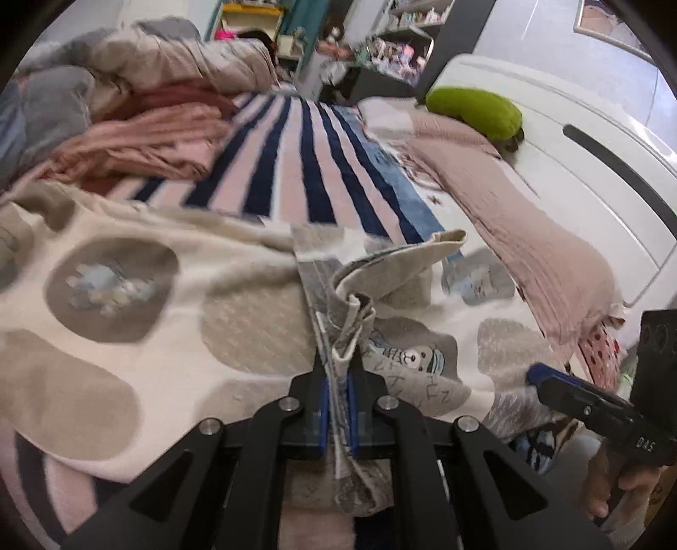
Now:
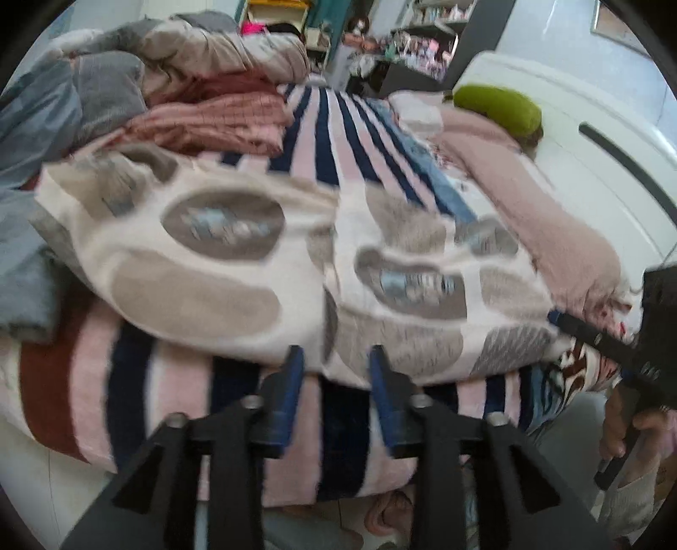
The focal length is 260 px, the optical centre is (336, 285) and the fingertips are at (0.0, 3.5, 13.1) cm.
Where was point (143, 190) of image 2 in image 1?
[31, 246]
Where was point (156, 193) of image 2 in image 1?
[47, 249]
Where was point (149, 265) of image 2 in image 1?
[20, 350]
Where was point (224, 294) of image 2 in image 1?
[85, 396]
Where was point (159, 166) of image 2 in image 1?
[51, 213]
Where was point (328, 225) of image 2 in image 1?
[231, 280]
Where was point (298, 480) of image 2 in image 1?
out of view
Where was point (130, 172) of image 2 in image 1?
[13, 227]
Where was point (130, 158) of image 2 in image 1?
[22, 206]
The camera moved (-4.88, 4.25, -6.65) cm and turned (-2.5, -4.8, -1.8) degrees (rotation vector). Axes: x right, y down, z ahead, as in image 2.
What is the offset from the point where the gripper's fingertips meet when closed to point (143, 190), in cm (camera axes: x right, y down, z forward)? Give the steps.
Same point in image 1: (31, 246)
Lens distortion: too large to triangulate
Depth by eye ~ 16.4 cm
Right of the camera ~ -16.3 cm
Down from the camera ~ -8.1 cm
Offset = (right, down, depth) - fingertips = (-16.3, -8.1, 16.4) - (0.0, 3.5, 13.1) = (-16.3, -11.6, 3.3) cm
If I closed now, would that point be between the fingertips? no
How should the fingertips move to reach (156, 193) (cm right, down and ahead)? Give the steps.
Same point in image 1: (47, 249)
Lens distortion: too large to triangulate
Depth by eye ~ 18.4 cm
Right of the camera ~ -16.4 cm
Down from the camera ~ -8.3 cm
Offset = (right, down, depth) - fingertips = (-16.4, -8.3, 18.4) - (0.0, 3.5, 13.1) = (-16.4, -11.8, 5.3) cm
If I closed now, would that point be between the fingertips? no
